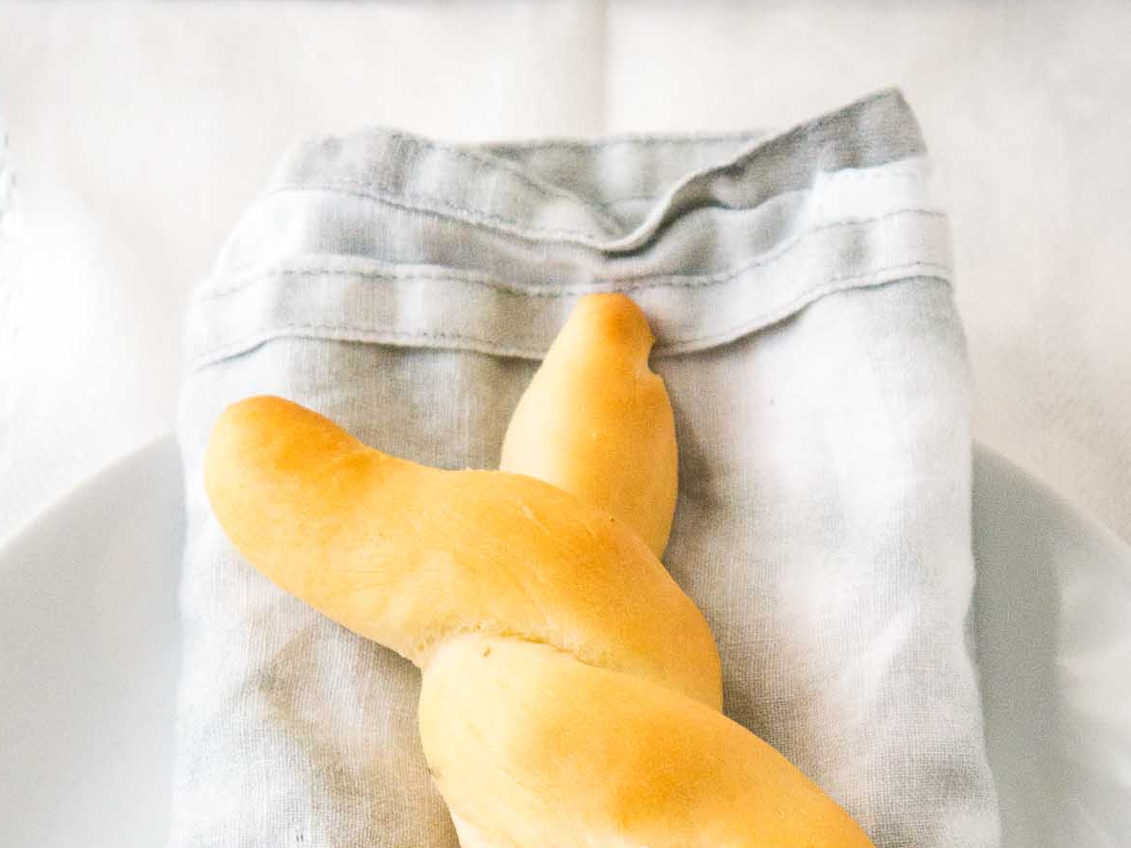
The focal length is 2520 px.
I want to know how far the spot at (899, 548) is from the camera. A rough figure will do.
Relative to the camera, the spot at (899, 548) sits at a depth of 452 millimetres.
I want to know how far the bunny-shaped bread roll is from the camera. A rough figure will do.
Relative to the camera, the bunny-shaped bread roll sits at a depth of 392 millimetres.
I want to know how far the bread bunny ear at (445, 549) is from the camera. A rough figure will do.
Relative to the camera, the bread bunny ear at (445, 549) sits at a depth of 427 millimetres.
